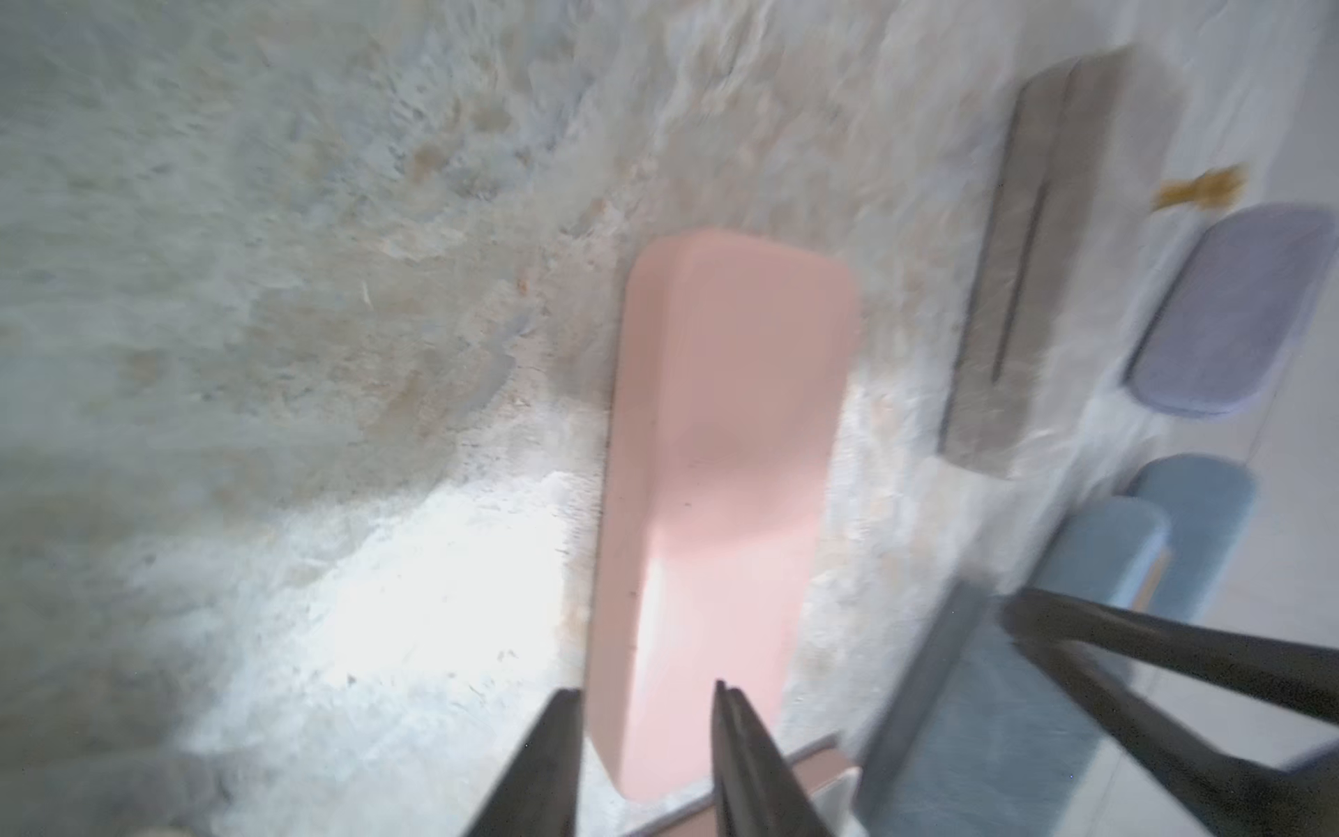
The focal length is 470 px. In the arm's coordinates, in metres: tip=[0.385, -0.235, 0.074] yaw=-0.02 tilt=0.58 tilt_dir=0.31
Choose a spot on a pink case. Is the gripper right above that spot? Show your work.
Pink case: pixel (741, 312)
Spot straight below the gripper: (552, 571)
Gap right in the picture ≈ 0.044 m
Gap up in the picture ≈ 0.071 m
Picture right, in the arm's axes = (cos(yaw), sin(yaw)) = (cos(-0.02), sin(-0.02)) = (1.000, -0.020)
Picture up, in the arm's axes = (-sin(yaw), cos(yaw)) = (0.020, 1.000)
Move = gap right × picture right + gap up × picture up = 0.044 × (1.000, -0.020) + 0.071 × (0.020, 1.000) = (0.045, 0.070) m
Target = tip + move = (0.385, -0.235) + (0.045, 0.070) = (0.430, -0.165) m
Distance to move = √(0.045² + 0.070²) = 0.083 m
Lined up (within 0.02 m)? 0.083 ≥ 0.02, so no
